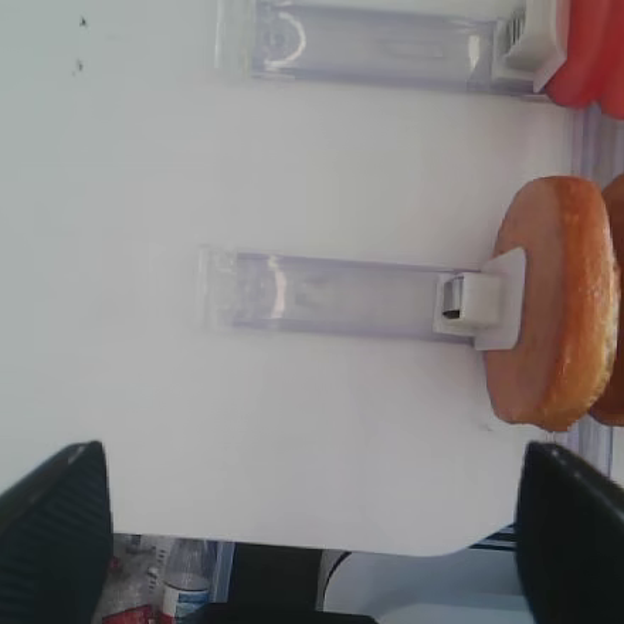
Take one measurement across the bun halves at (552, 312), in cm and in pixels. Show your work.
True size: about 8.7 cm
Edge pixels: (527, 424), (582, 179)
Apparent size = sqrt((582 - 527)^2 + (424 - 179)^2) = 251 px
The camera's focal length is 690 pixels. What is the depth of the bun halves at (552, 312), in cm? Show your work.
Distance from the camera = focal length * true size / apparent size = 690 * 8.7 / 251 = 23.9 cm
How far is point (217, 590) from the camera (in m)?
0.328
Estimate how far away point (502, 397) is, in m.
0.268
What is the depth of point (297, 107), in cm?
31.9
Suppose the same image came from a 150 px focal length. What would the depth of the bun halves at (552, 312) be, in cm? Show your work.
Distance from the camera = focal length * true size / apparent size = 150 * 8.7 / 251 = 5.2 cm
